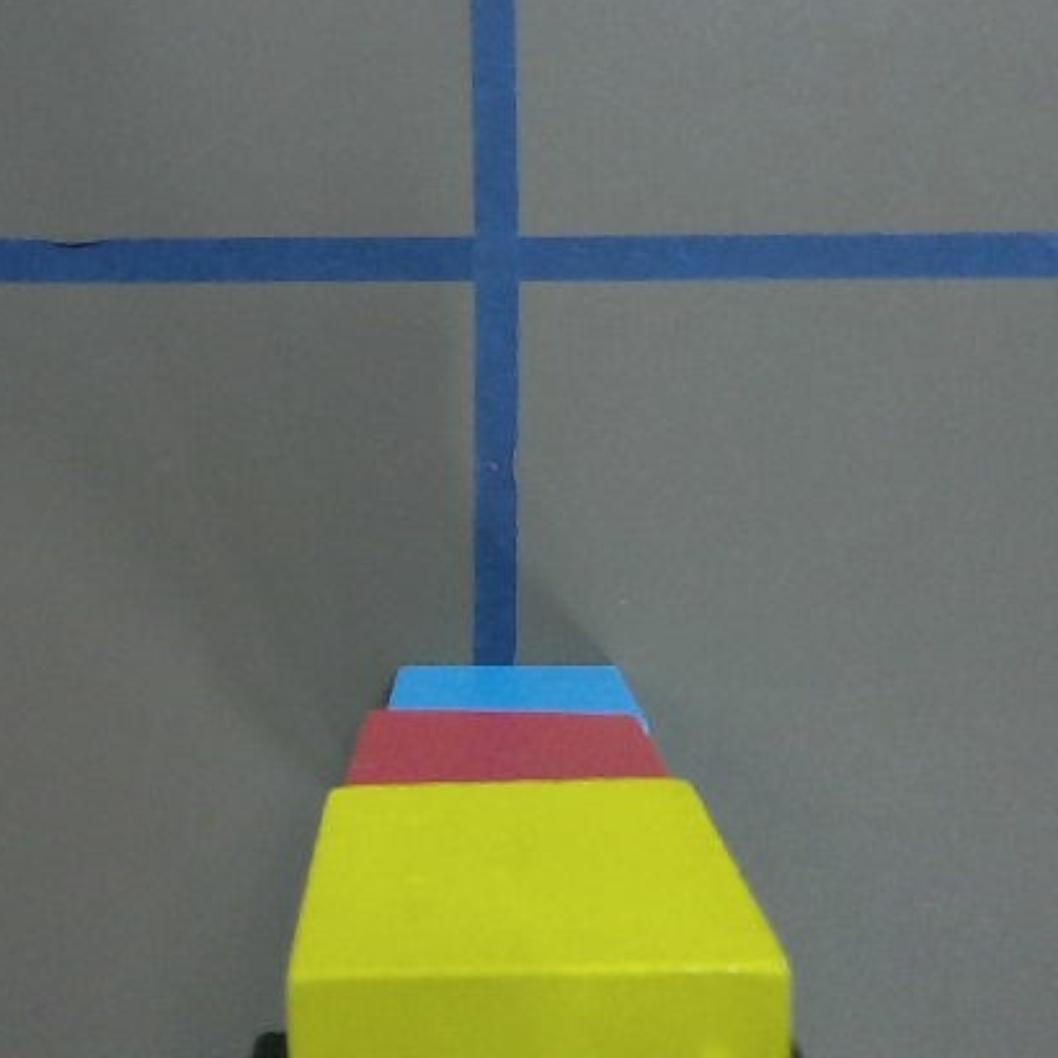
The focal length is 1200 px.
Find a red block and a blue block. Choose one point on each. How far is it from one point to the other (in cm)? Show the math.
Red block: at (406, 747), depth ≈ 20.9 cm
Blue block: at (522, 690), depth ≈ 25.3 cm
Difference in the image plane ≈ 2.3 cm
Depth difference = 25.3 − 20.9 = 4.4 cm
Straight-line distance = √(difference in the image plane² + depth difference²) = √(2.3² + 4.4²) = 5.0 cm
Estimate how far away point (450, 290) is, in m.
0.272
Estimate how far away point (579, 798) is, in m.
0.168
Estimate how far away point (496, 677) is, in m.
0.263
